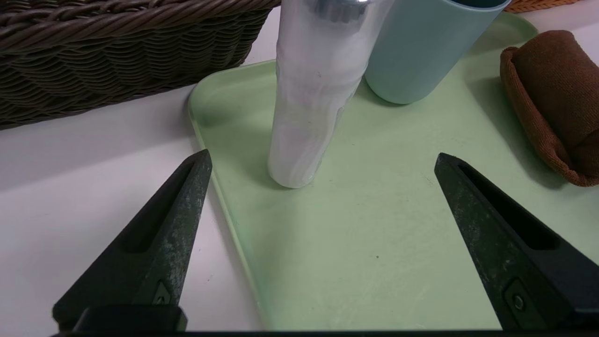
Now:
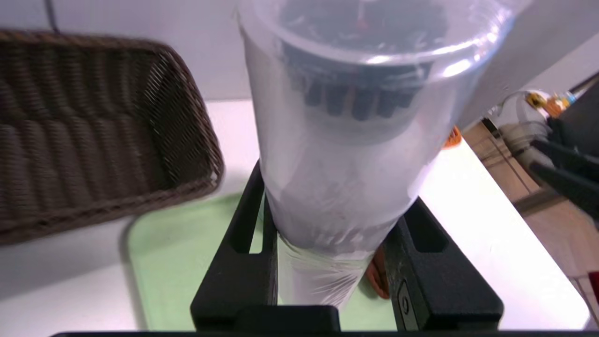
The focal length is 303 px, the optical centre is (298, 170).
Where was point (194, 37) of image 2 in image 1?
out of view
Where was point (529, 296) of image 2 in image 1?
out of view
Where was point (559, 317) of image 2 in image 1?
out of view
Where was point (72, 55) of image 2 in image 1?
out of view
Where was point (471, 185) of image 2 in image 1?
out of view
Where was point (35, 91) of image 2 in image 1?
out of view
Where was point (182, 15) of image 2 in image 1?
out of view
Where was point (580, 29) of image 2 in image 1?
out of view
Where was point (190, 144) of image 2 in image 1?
out of view
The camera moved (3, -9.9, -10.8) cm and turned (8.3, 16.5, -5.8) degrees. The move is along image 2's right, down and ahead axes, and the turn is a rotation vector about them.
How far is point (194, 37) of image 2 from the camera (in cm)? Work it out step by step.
Same point in image 1: out of view, so can't triangulate
Estimated depth ≈ 36.1 cm
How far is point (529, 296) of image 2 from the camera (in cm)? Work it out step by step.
Same point in image 1: out of view, so can't triangulate
Estimated depth ≈ 54.7 cm
